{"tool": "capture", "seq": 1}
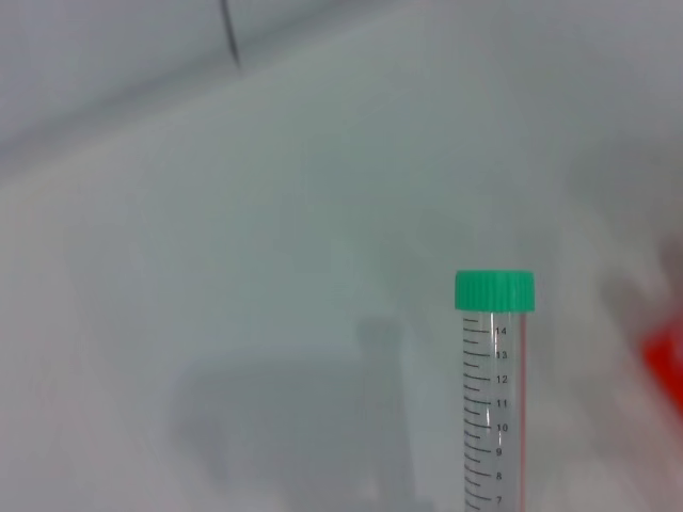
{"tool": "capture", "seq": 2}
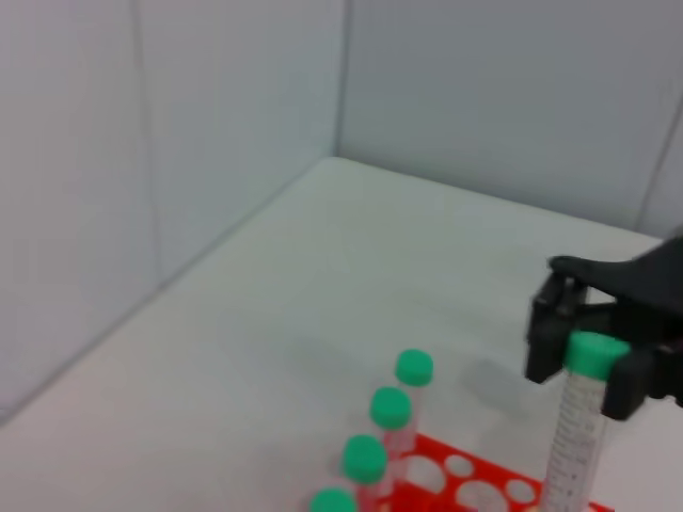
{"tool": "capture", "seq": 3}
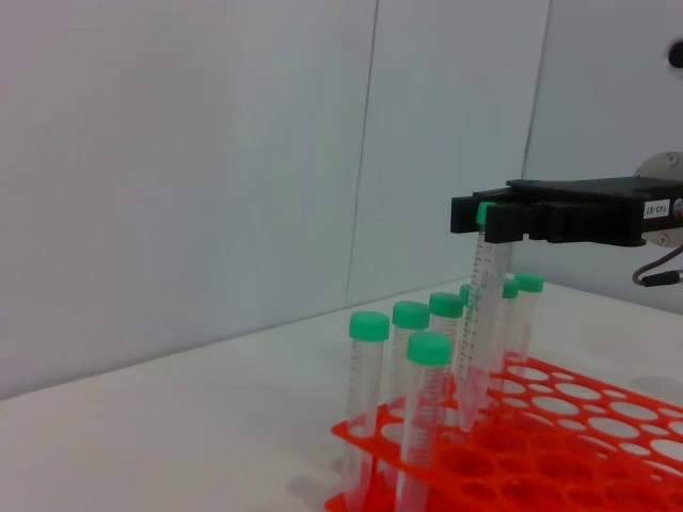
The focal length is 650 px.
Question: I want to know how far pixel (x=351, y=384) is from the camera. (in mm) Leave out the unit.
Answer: 347

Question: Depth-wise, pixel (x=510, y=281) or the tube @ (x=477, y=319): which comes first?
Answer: tube @ (x=477, y=319)

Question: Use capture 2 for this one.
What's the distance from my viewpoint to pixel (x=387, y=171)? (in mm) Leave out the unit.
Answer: 844

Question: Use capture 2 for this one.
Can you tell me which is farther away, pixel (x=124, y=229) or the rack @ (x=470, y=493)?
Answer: pixel (x=124, y=229)

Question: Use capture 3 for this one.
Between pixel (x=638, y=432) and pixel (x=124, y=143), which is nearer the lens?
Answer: pixel (x=638, y=432)

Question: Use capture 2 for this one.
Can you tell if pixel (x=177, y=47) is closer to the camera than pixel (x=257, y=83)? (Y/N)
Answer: Y.

